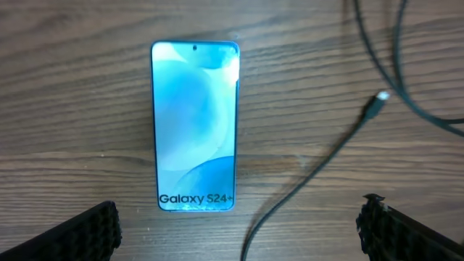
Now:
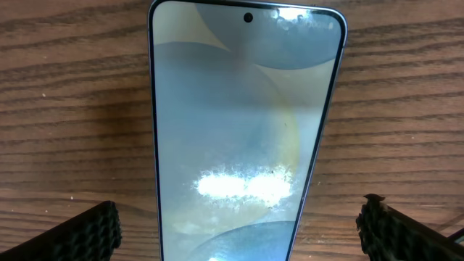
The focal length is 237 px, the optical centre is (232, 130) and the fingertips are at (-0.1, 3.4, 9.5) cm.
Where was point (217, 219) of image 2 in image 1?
[189, 160]
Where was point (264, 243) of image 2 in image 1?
[218, 172]
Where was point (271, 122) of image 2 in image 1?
[211, 97]
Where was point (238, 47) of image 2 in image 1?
[191, 61]
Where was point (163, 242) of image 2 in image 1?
[158, 181]
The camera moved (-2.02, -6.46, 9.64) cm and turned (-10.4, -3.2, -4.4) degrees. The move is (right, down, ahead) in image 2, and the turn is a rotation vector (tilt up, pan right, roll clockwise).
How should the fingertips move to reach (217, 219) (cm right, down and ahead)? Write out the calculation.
Match in image 1: (189, 160)
Lens distortion: small
With the camera's turn undone = (189, 160) rotated by (10.4, 3.2, 4.4) degrees = (202, 114)
Parallax in y = 114 - 219 = -105 px
Pixels from centre = 114 - 130 = -16 px
Depth = (focal length * move down - pixels from centre * move ahead) / parallax = (237 * (-6.46) - (-16) * 9.64) / (-105) = (-1531.02 - (-154.24)) / (-105) = -1376.78 / (-105) = 13.1 cm
Right of the camera = (x - centre x) * depth / focal length = (217 - 232) * 13.1 / 237 = -0.8 cm
Down from the camera = (y - centre y) * depth / focal length = (219 - 130) * 13.1 / 237 = 4.9 cm
From the fingertips = (right, down, depth) - fingertips = (-0.8, 4.9, 13.1) - (-0.1, 3.4, 9.5) = (-0.7, 1.5, 3.6) cm
Would closing now pinch that exact spot? no
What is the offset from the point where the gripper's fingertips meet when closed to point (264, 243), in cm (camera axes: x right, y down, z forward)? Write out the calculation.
Match in image 1: (218, 172)
Lens distortion: small
With the camera's turn undone = (218, 172) rotated by (10.4, 3.2, 4.4) degrees = (230, 128)
Parallax in y = 128 - 243 = -115 px
Pixels from centre = 128 - 130 = -2 px
Depth = (focal length * move down - pixels from centre * move ahead) / parallax = (237 * (-6.46) - (-2) * 9.64) / (-115) = (-1531.02 - (-19.28)) / (-115) = -1511.74 / (-115) = 13.1 cm
Right of the camera = (x - centre x) * depth / focal length = (264 - 232) * 13.1 / 237 = 1.8 cm
Down from the camera = (y - centre y) * depth / focal length = (243 - 130) * 13.1 / 237 = 6.2 cm
From the fingertips = (right, down, depth) - fingertips = (1.8, 6.2, 13.1) - (-0.1, 3.4, 9.5) = (1.9, 2.8, 3.6) cm
Would closing now pinch that exact spot? no
